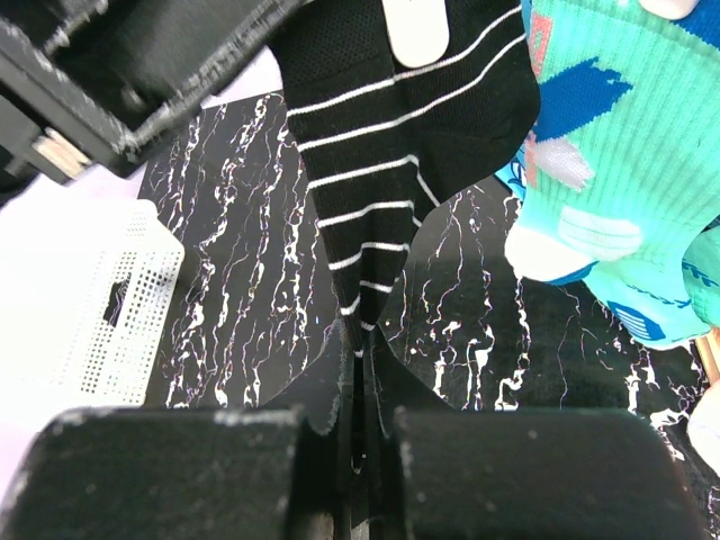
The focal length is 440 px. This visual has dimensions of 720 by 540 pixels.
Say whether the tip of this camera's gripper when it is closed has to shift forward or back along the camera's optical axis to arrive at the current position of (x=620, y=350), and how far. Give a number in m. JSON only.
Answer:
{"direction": "forward", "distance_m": 0.282}

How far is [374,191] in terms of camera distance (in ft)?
0.366

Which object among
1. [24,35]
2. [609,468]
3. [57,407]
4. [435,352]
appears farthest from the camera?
[57,407]

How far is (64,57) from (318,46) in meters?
0.051

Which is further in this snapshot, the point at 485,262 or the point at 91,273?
the point at 91,273

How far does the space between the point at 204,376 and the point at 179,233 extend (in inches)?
10.65

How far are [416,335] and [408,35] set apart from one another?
1.456ft

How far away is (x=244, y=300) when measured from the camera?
25.99 inches

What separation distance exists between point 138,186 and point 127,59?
34.76 inches

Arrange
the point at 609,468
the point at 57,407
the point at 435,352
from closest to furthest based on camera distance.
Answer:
the point at 609,468 → the point at 435,352 → the point at 57,407

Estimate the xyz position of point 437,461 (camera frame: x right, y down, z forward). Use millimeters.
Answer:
(5, 13, 31)

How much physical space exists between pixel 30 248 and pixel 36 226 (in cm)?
3.8

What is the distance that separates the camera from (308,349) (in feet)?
1.922

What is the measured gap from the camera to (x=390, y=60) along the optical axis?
0.105 metres

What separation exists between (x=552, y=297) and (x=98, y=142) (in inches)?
18.32

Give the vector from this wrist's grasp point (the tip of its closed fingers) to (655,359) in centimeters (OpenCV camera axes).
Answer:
(28.0, 6.1, 26.8)

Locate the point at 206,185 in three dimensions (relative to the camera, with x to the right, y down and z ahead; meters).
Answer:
(-0.281, -0.160, 0.782)

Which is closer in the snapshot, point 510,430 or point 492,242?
point 510,430

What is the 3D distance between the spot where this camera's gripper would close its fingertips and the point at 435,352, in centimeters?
37.8

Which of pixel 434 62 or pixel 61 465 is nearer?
pixel 61 465

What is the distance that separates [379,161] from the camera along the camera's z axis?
0.110 m

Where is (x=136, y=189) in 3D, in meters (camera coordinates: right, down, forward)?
(-0.454, -0.170, 0.872)

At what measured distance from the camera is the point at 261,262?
2.196 ft

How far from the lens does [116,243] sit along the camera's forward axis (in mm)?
820

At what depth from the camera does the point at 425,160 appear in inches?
5.10

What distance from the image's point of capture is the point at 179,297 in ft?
2.371

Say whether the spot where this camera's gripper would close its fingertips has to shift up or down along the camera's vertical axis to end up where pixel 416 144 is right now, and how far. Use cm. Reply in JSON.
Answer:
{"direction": "up", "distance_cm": 5.6}
